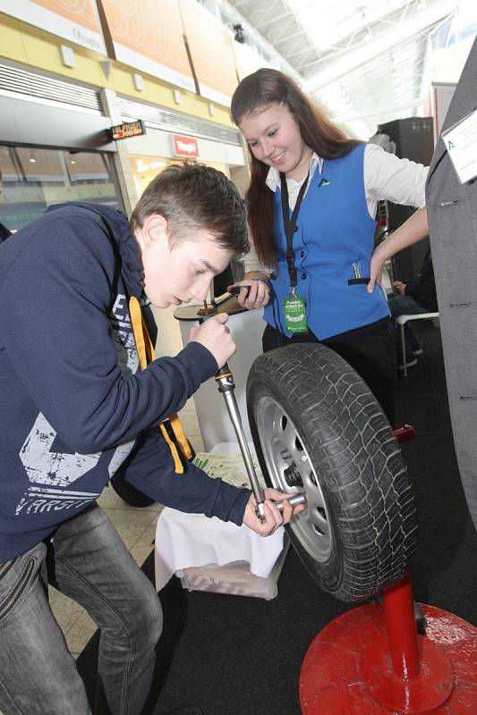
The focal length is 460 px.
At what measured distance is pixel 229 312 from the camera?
2.45 meters

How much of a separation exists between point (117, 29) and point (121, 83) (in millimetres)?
723

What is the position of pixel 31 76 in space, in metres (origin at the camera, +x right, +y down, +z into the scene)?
(-2.51, -3.41, 5.54)

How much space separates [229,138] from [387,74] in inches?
566

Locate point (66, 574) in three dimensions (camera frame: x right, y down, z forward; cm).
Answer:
(-44, 55, 117)

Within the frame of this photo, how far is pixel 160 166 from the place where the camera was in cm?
898

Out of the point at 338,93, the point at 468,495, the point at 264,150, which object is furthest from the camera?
the point at 338,93

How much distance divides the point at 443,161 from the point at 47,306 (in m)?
0.70

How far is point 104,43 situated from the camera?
6.60 metres

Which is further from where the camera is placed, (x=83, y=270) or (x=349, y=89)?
(x=349, y=89)

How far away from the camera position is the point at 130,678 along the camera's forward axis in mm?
1202

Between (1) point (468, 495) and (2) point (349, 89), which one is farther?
(2) point (349, 89)

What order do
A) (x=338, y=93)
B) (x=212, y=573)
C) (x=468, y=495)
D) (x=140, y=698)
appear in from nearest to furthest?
(x=468, y=495) → (x=140, y=698) → (x=212, y=573) → (x=338, y=93)

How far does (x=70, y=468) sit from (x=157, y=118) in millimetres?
9107

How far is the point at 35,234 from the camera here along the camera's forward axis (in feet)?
2.45

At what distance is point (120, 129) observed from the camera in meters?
6.88

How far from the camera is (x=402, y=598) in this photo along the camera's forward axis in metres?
1.24

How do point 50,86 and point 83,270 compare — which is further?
point 50,86

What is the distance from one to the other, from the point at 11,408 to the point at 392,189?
1.26 meters

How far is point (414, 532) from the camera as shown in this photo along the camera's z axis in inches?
36.9

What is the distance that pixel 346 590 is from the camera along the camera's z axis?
38.6 inches

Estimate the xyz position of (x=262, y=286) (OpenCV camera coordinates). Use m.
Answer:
(0.09, -0.27, 1.71)

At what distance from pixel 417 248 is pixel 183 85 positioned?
6233 millimetres
